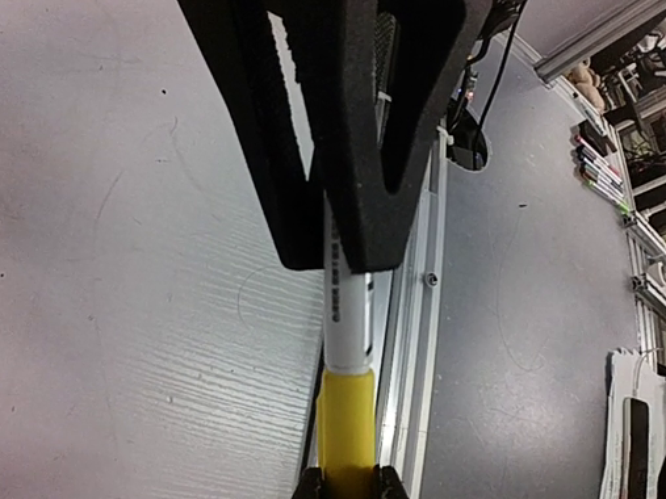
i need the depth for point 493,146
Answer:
roughly 488 mm
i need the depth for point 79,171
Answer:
roughly 256 mm
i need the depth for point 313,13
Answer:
roughly 62 mm
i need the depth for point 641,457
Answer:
roughly 455 mm
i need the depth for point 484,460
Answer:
roughly 333 mm
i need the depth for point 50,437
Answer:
roughly 199 mm
